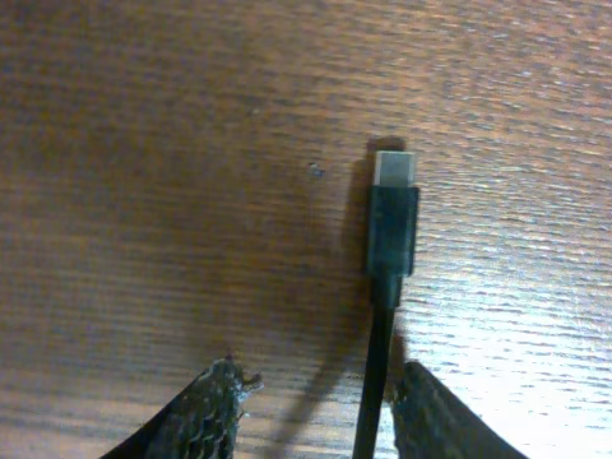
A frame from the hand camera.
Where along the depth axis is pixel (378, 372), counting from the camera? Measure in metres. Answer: 0.098 m
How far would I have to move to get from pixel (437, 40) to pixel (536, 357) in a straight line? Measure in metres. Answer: 0.080 m
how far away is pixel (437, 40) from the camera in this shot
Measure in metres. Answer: 0.085 m
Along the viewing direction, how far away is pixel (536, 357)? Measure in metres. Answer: 0.101 m
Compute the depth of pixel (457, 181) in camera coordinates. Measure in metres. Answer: 0.092 m
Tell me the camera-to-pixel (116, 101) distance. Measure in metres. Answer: 0.088 m
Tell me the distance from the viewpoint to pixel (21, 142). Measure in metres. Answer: 0.089 m
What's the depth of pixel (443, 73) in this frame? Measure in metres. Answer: 0.086 m
